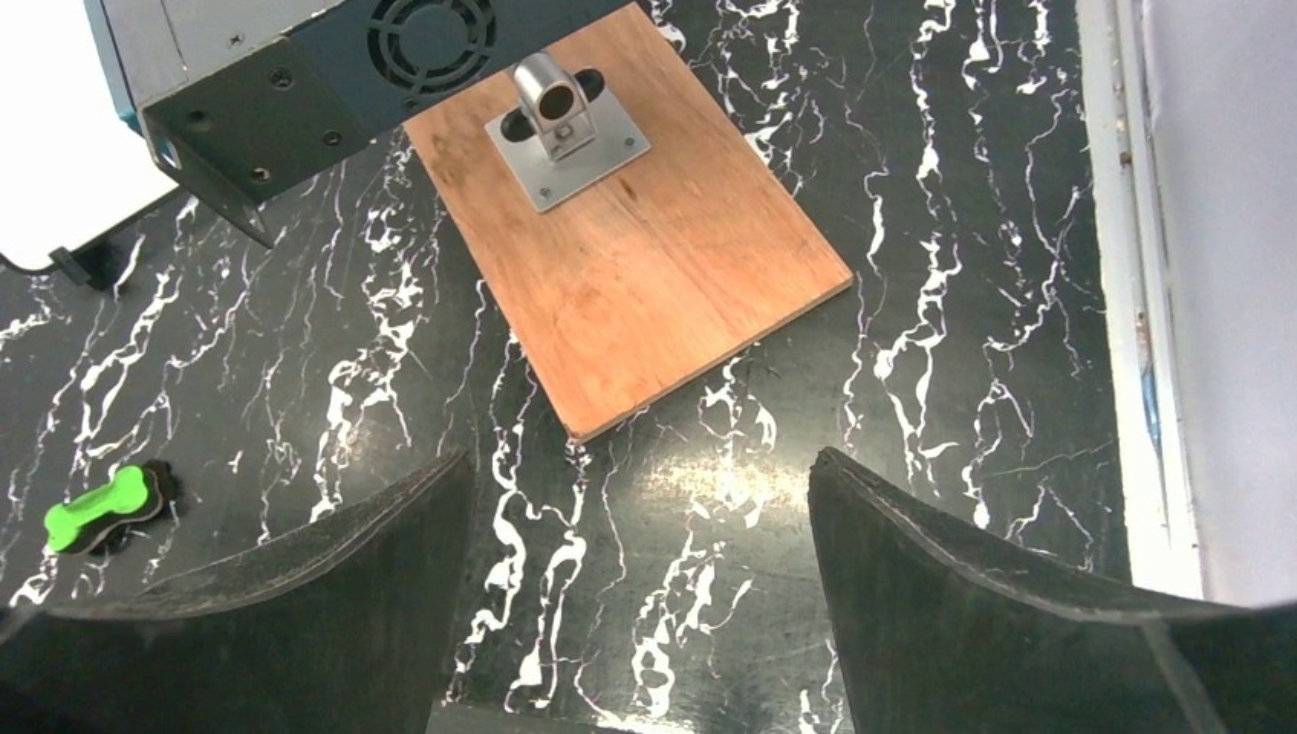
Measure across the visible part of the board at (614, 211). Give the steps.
Actual span ≈ 22.0 cm
Opposite edges: (487, 286), (742, 137)
Span in pixels = √((742 - 487)² + (286 - 137)²) = 295 px
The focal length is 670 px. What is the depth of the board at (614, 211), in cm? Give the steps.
Depth = focal length × actual span / span in pixels = 670 × 22.0 / 295 = 50.0 cm
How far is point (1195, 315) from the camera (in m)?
0.43
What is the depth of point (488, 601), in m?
0.43
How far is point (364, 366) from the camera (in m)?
0.49
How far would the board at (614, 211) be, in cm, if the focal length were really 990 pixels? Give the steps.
Depth = focal length × actual span / span in pixels = 990 × 22.0 / 295 = 73.8 cm
